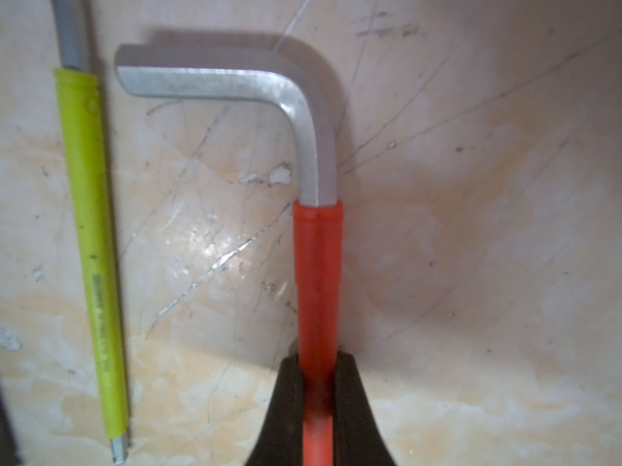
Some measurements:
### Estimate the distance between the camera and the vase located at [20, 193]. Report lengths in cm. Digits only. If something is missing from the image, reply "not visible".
not visible

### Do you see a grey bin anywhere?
No

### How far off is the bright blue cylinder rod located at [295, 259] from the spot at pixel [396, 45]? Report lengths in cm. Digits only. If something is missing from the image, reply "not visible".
not visible

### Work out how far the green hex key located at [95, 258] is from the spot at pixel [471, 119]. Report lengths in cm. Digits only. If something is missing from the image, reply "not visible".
11.5

